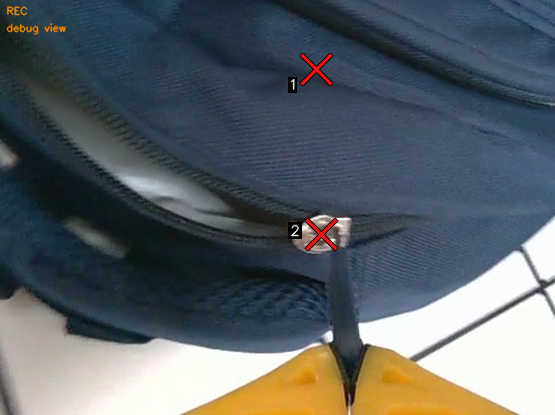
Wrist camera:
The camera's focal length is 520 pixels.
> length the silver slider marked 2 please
12 millimetres.
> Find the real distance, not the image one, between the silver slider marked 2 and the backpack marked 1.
35 millimetres.
